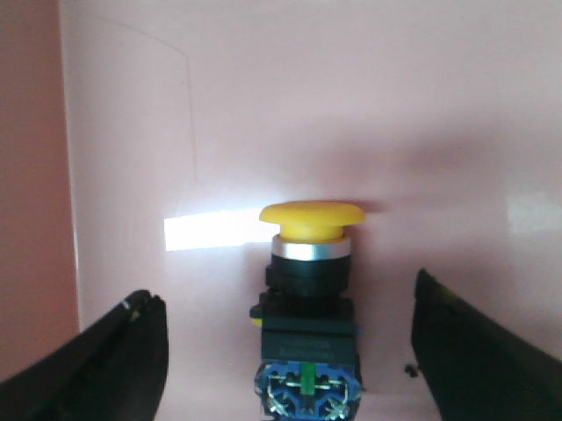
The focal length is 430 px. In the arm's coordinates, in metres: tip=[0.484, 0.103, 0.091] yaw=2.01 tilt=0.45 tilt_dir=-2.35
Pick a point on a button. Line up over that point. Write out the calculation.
Button: at (307, 307)
Spot straight below the gripper: (305, 296)
Error right in the picture ≈ 0.001 m
Error up in the picture ≈ -0.004 m
Picture right, in the arm's axes = (cos(yaw), sin(yaw)) = (cos(2.01), sin(2.01)) = (-0.425, 0.905)
Picture up, in the arm's axes = (-sin(yaw), cos(yaw)) = (-0.905, -0.425)
Move = error right · picture right + error up · picture up = 0.001 · (-0.425, 0.905) + (-0.004) · (-0.905, -0.425) = (0.003, 0.003) m
New position = tip + move = (0.484, 0.103) + (0.003, 0.003) = (0.487, 0.106) m
Length of the move = √(0.003² + 0.003²) = 0.004 m
Lined up to begin with (within 0.02 m)? 0.004 < 0.02, so yes
